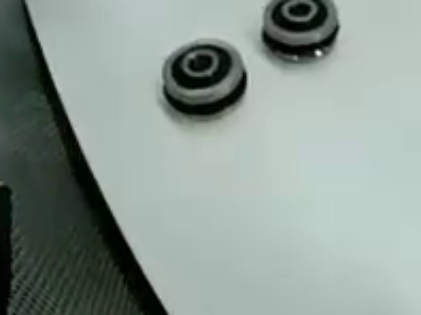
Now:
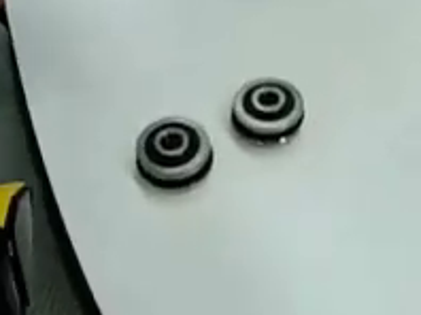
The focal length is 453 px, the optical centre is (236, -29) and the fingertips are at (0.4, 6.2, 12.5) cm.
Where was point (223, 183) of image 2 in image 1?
[257, 104]
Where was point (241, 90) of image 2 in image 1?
[270, 5]
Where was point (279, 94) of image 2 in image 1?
[310, 5]
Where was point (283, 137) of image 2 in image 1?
[319, 49]
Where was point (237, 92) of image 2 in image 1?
[265, 8]
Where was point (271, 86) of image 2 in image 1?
out of view
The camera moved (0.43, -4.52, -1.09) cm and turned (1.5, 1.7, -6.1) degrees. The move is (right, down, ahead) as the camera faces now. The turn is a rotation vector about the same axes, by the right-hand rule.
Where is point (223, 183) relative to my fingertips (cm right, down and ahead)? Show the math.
Match in image 1: (257, 104)
Lens distortion: too large to triangulate
Estimated depth ≈ 23.6 cm
Right of the camera ≈ -0.8 cm
Down from the camera ≈ 12.0 cm
From the fingertips = (right, down, depth) − fingertips = (-0.8, 12.0, 23.6) − (0.4, 6.2, 12.5) = (-1.2, 5.8, 11.1) cm
If I closed now, would that point be between the fingertips? no
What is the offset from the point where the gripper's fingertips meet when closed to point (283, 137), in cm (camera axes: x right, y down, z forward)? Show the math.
Match in image 1: (319, 49)
Lens distortion: too large to triangulate
Estimated depth ≈ 25.0 cm
Right of the camera ≈ 2.7 cm
Down from the camera ≈ 9.6 cm
From the fingertips = (right, down, depth) − fingertips = (2.7, 9.6, 25.0) − (0.4, 6.2, 12.5) = (2.3, 3.4, 12.5) cm
If I closed now, would that point be between the fingertips? no
